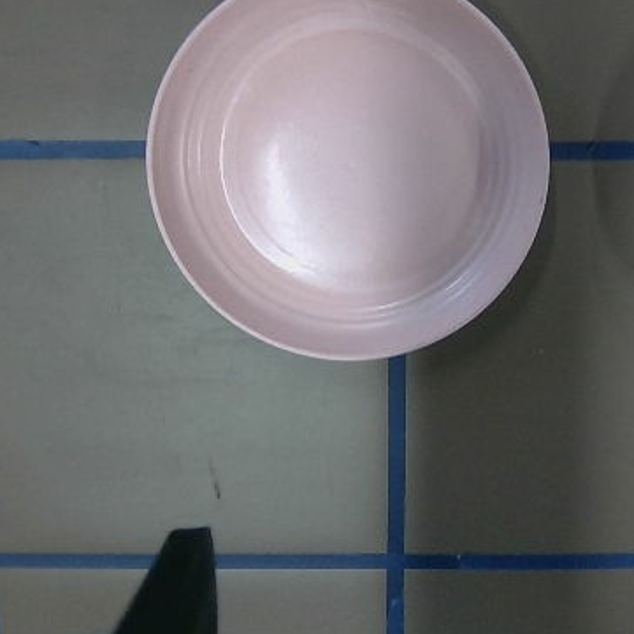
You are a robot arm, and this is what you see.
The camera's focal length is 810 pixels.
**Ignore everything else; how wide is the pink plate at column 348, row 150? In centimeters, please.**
Around 20.2 centimeters, I'd say.

